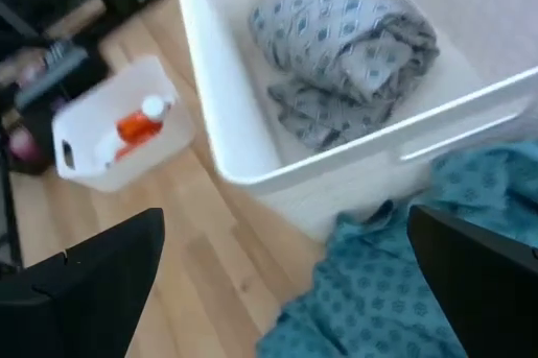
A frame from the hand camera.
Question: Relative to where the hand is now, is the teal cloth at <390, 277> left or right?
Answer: Right.

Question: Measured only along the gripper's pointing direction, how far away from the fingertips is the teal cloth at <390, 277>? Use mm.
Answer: Around 129 millimetres.

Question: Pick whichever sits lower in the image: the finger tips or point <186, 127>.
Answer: The finger tips.

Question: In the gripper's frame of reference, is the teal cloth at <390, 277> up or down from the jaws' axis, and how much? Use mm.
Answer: 119 millimetres down.

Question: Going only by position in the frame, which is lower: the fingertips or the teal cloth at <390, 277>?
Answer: The teal cloth at <390, 277>.

